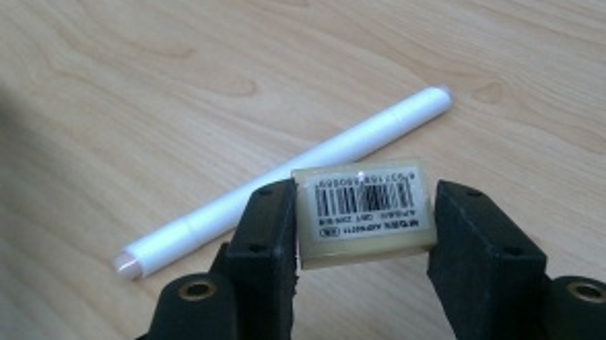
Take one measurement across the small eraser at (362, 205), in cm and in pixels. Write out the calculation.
Actual size ≈ 2.2 cm
Edge pixels: (359, 166), (368, 258)
Apparent size = sqrt((368 - 359)^2 + (258 - 166)^2) = 92 px
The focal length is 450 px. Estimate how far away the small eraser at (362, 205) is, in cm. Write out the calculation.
Depth = focal length * actual size / apparent size = 450 * 2.2 / 92 = 10.8 cm
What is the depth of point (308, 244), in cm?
9.7
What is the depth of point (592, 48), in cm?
21.4
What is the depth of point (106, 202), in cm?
17.7
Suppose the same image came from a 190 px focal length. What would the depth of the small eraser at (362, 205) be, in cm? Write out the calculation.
Depth = focal length * actual size / apparent size = 190 * 2.2 / 92 = 4.5 cm
